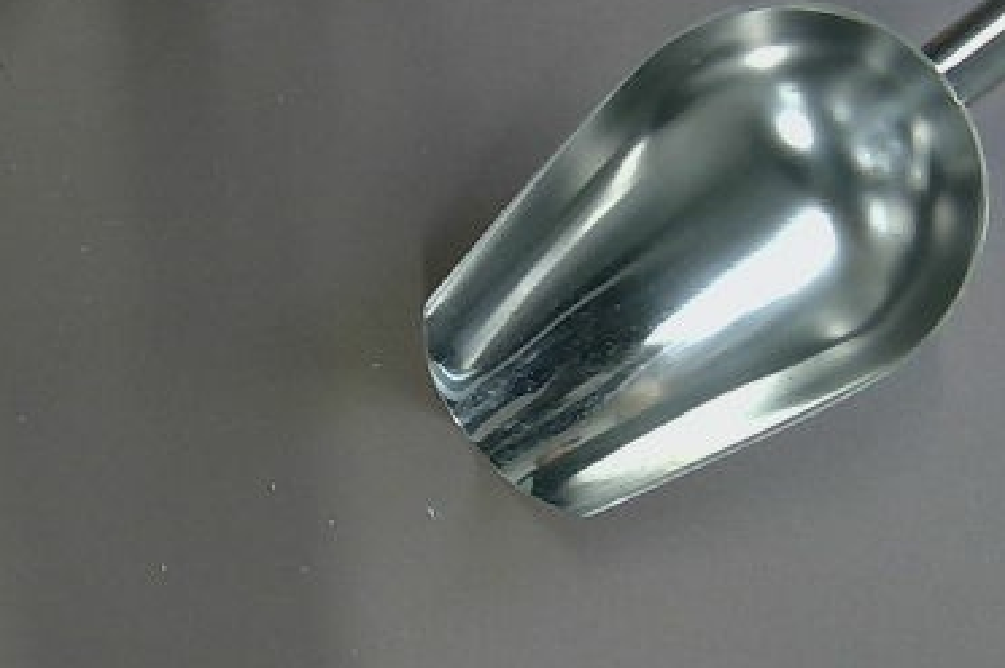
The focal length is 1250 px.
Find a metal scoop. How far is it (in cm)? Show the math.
Position in the image: (723, 259)
Endpoints: (753, 9), (981, 238)
Size in the image = √((981 - 753)² + (238 - 9)²) = 323 px
Physical size ≈ 7.7 cm
Depth = focal length · physical size / size in the image = 1250 · 7.7 / 323 = 29.8 cm
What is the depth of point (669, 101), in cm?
30.6
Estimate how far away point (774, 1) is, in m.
0.339
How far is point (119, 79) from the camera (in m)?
0.341
